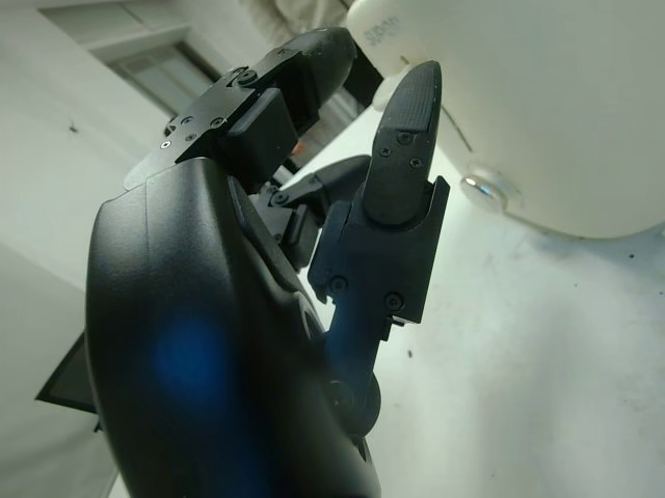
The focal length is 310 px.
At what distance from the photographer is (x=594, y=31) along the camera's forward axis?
3.45 inches

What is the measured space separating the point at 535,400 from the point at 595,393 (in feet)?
0.073

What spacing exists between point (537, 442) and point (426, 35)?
0.164 metres

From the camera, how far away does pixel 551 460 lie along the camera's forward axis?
0.114 m

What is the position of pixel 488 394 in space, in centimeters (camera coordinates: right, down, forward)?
(7.8, 7.3, 14.5)

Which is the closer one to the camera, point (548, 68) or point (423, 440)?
point (548, 68)

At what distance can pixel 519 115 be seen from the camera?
0.120 meters

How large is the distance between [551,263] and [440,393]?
90 mm

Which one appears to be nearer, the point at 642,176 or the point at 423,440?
the point at 642,176

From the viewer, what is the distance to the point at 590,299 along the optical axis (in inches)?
5.38

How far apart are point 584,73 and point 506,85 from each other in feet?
0.077

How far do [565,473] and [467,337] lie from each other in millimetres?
71

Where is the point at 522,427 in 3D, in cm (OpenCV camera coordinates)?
(8.2, 7.8, 12.8)

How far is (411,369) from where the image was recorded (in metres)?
0.187

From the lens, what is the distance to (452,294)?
198 millimetres

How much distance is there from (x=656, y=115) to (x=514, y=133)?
0.043 meters

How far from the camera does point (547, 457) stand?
0.378 ft

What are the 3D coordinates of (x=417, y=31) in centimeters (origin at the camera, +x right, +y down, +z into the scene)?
(3.5, -7.9, 11.6)

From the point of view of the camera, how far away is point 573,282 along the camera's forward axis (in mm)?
147

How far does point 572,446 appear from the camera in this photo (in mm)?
112

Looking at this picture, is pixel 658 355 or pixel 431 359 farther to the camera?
pixel 431 359
